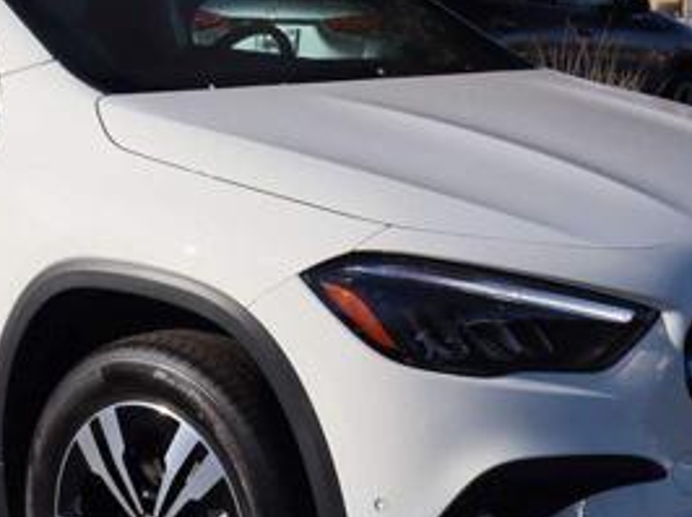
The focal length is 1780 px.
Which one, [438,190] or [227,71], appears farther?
[227,71]

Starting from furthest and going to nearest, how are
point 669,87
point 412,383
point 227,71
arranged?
1. point 669,87
2. point 227,71
3. point 412,383

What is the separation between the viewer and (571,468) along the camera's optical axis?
309 cm

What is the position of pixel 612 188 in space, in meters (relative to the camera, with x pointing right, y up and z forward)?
(0.51, 0.13, 3.47)

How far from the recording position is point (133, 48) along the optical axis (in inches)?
158

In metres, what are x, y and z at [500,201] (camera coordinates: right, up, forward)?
(0.28, 0.10, 3.29)

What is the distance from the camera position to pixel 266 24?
444 centimetres

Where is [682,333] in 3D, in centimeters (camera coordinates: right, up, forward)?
(58, -13, 316)

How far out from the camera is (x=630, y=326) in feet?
10.3

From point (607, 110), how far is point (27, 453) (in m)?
1.58

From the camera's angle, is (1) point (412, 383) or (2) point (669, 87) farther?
(2) point (669, 87)

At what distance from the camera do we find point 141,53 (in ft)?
13.1

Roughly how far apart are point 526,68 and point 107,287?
66.8 inches

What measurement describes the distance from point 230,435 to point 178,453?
0.61ft

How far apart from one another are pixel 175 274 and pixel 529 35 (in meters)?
8.86

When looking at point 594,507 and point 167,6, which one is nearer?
point 594,507

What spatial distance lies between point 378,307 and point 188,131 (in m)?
0.62

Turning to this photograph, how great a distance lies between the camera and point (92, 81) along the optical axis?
3.74 m

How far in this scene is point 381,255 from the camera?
3163 mm

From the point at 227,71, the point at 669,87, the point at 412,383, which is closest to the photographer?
the point at 412,383

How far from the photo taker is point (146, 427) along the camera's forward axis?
3497 mm

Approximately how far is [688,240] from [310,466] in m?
0.79

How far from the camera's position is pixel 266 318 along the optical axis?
3.22 meters
